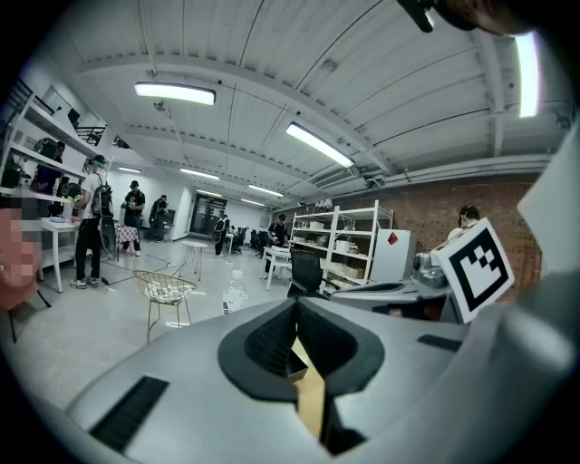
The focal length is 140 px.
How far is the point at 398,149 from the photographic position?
1829 mm

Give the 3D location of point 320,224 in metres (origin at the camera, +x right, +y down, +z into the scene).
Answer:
(0.786, -0.177, 3.752)

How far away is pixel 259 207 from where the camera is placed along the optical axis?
533.3 centimetres

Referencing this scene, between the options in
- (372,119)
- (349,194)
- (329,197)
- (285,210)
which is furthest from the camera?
(285,210)

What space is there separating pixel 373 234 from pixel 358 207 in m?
1.379

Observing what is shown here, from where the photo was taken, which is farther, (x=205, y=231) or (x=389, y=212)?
(x=205, y=231)

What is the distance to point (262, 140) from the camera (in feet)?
8.159

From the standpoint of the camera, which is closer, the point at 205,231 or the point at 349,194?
the point at 349,194

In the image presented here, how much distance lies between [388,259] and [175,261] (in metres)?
4.448

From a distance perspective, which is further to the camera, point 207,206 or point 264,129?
point 207,206

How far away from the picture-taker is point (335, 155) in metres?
1.986

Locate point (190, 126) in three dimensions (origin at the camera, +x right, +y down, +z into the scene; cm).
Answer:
(-209.8, -216.4, 203.5)

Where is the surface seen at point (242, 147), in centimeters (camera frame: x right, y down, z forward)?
(-114.5, -192.8, 277.6)

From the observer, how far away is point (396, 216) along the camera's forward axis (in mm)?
2393

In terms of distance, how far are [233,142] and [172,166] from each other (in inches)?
121.84

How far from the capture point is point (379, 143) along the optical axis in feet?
6.132

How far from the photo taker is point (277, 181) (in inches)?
178.15

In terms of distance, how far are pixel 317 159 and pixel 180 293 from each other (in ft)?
10.711

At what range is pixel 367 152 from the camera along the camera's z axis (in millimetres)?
1957

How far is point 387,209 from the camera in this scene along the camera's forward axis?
2584mm

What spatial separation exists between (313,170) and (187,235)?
5267 millimetres

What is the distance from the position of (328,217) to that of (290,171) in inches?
61.79

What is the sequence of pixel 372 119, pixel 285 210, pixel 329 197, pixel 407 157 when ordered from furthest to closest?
pixel 285 210 → pixel 329 197 → pixel 407 157 → pixel 372 119
